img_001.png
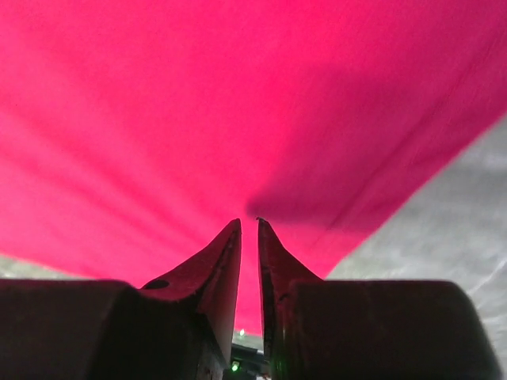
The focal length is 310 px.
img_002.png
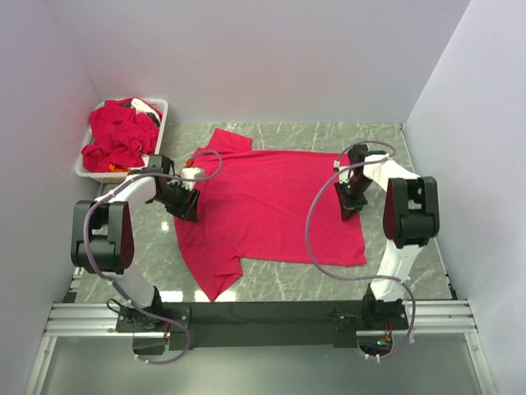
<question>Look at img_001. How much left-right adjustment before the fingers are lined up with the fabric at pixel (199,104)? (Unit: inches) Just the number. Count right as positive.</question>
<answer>-0.7</answer>
